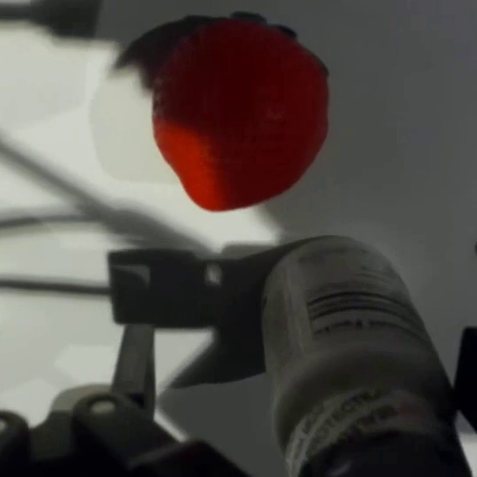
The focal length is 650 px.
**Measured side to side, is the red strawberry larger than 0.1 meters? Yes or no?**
No.

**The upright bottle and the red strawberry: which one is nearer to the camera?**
The red strawberry.

